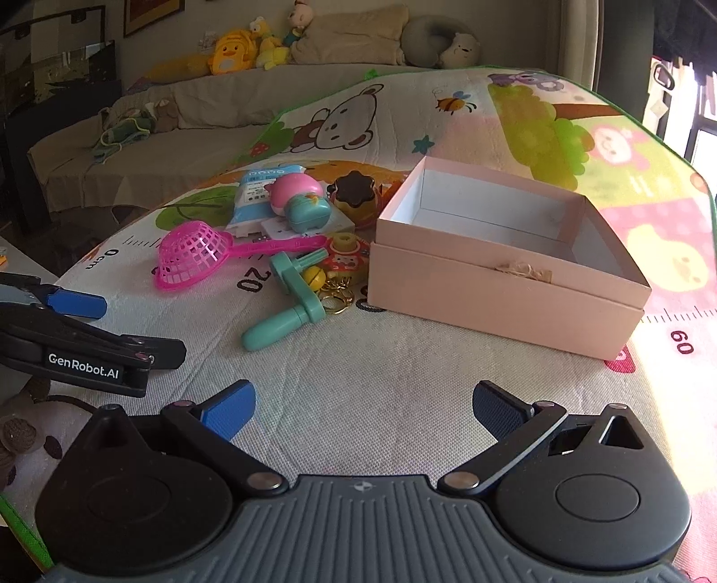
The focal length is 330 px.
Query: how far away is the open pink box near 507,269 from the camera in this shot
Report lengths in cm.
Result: 19.1 centimeters
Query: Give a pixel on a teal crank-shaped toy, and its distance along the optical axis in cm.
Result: 278,328, 20.4 centimeters
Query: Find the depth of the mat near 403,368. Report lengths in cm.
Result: 20.2 centimeters
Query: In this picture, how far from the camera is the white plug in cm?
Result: can't see any white plug
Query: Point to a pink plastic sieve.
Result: 193,258
